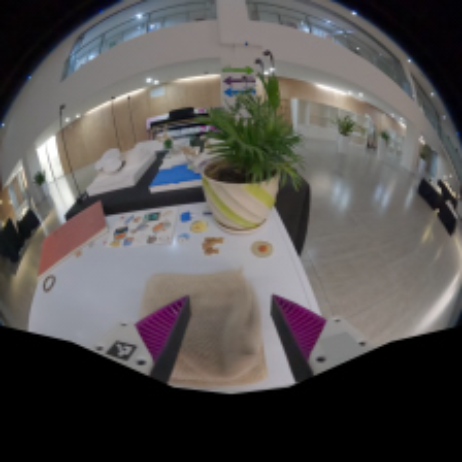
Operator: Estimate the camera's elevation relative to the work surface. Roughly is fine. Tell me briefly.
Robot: The camera is at 295 mm.
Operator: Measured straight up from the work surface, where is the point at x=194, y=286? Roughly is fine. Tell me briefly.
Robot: Its height is 17 mm.
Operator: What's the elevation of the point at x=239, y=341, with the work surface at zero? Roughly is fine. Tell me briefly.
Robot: It's 17 mm up.
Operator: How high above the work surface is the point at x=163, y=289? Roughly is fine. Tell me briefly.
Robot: Its height is 16 mm.
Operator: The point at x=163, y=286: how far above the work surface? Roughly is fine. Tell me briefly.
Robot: Its height is 16 mm.
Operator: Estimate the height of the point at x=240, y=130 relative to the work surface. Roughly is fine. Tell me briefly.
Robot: It's 247 mm up.
